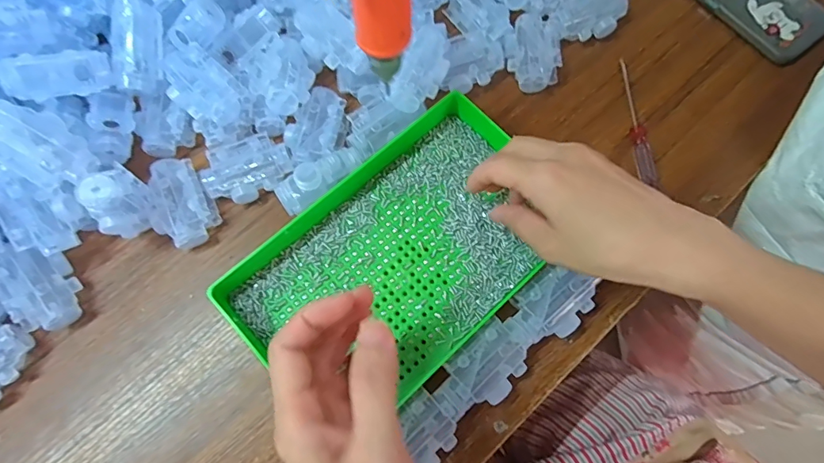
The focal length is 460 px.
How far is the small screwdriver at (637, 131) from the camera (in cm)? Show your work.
Edges: (620, 58), (655, 188)
Real size across the view: about 11.7 cm
Size in the image = sqrt((655 - 620)^2 + (188 - 58)^2) = 135 px
Distance = focal length * real size / size in the image = 460 * 11.7 / 135 = 39.9 cm
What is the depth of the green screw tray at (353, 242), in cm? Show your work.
Edges: (249, 346), (509, 135)
Real size across the view: about 25.1 cm
Size in the image = sqrt((509 - 249)^2 + (346 - 135)^2) = 335 px
Distance = focal length * real size / size in the image = 460 * 25.1 / 335 = 34.5 cm
